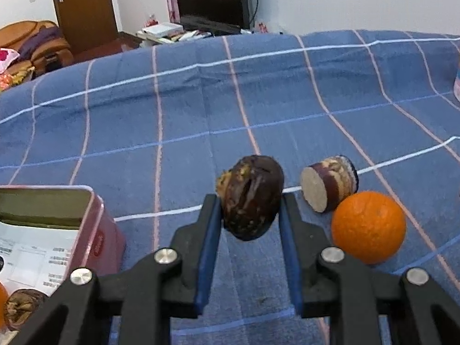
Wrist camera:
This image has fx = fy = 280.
Pushing the blue checked cloth located at (211,110) to the dark brown wrinkled fruit located at (252,202) moves it, in depth from the camera, closer
In image terms, the vertical direction the blue checked cloth located at (211,110) must move to reach the dark brown wrinkled fruit located at (252,202) is down.
